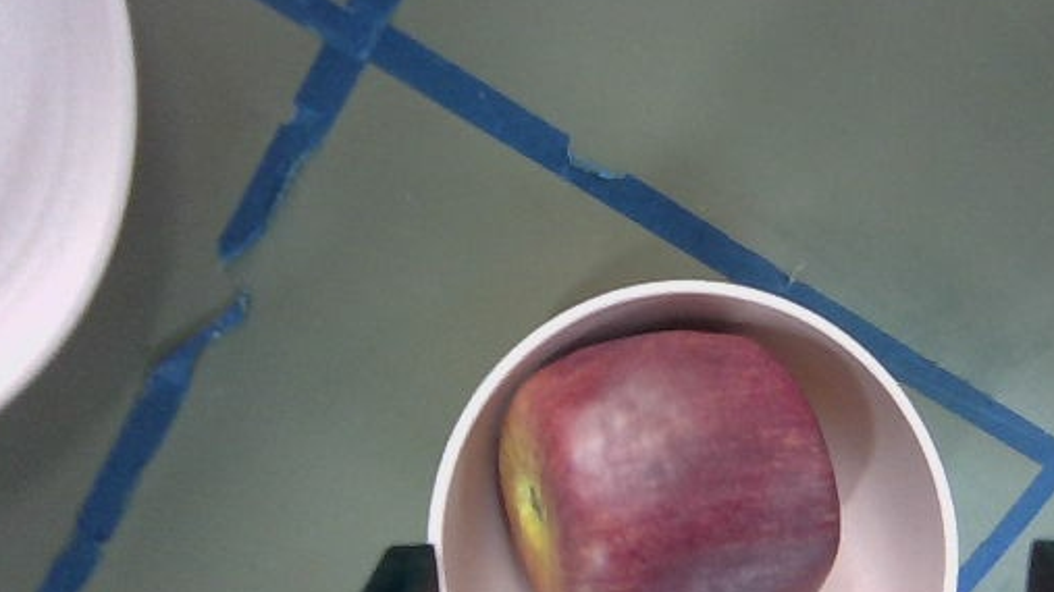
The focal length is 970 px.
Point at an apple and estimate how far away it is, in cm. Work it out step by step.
Location: (668, 485)
Edges: (513, 533), (826, 450)
Size in the image = √((826 - 513)² + (533 - 450)²) = 324 px
True size ≈ 7.3 cm
Distance = focal length × true size / size in the image = 970 × 7.3 / 324 = 21.9 cm
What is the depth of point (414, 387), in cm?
25.4
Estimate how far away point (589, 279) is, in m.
0.253
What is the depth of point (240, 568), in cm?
26.4
